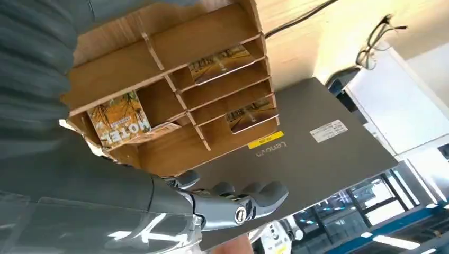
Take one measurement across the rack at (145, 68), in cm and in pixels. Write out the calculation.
Actual size ≈ 16.8 cm
Opposite edges: (152, 34), (195, 165)
Size in pixels = √((195 - 152)² + (165 - 34)²) = 138 px
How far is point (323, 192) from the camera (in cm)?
37.5
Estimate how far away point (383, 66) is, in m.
0.523
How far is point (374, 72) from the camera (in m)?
0.556
